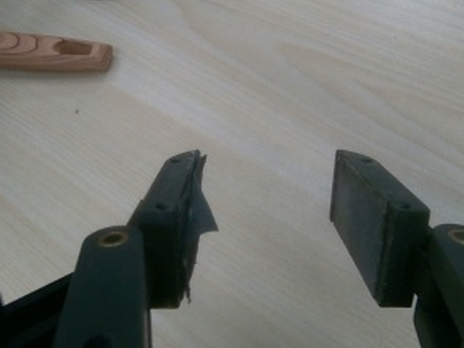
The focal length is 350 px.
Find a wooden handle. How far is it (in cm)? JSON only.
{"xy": [7, 50], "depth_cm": 19.8}
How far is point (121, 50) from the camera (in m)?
0.208
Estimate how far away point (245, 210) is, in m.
0.163
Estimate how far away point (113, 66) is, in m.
0.205
